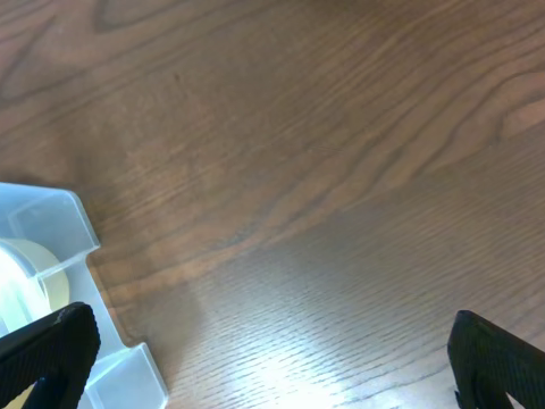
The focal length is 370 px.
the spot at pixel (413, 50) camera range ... 309 mm.
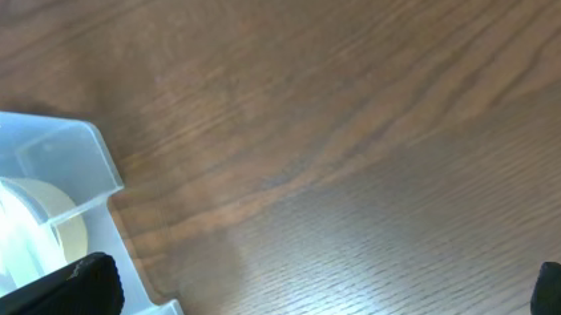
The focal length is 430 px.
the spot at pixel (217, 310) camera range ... 368 mm.
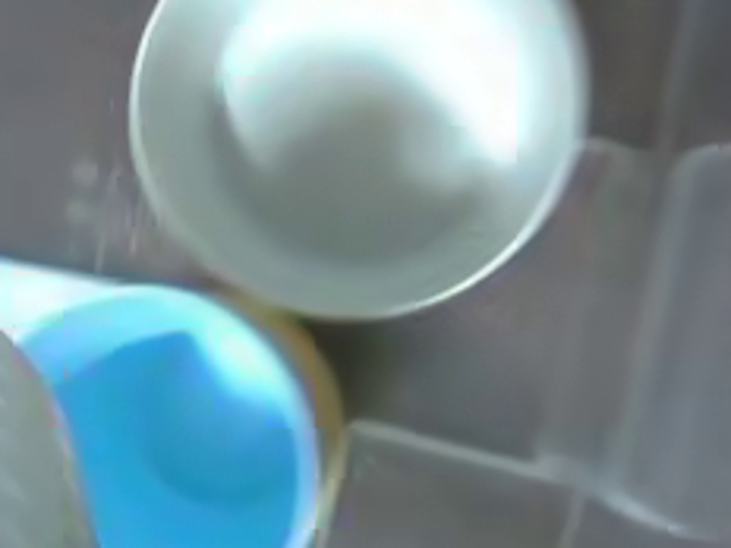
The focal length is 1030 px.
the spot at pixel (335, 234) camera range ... 339 mm.
